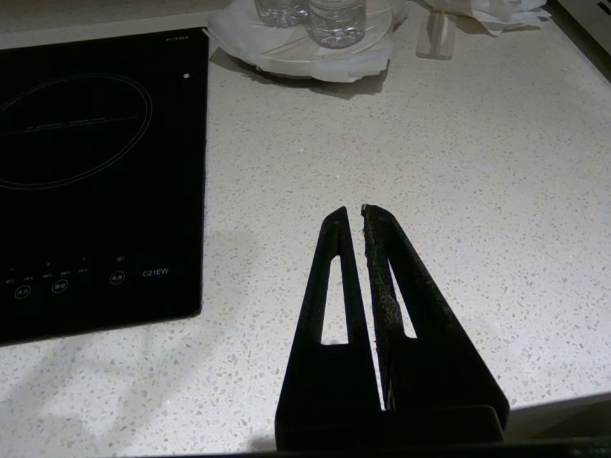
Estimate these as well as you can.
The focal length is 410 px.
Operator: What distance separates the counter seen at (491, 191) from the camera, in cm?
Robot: 37.5 cm
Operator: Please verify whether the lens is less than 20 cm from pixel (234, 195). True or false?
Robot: false
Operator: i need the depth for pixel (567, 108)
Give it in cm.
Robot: 43.4 cm
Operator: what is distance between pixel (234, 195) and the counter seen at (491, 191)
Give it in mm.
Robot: 242 mm
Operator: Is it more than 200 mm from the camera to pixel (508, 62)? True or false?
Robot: true
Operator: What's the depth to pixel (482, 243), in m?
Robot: 0.343 m
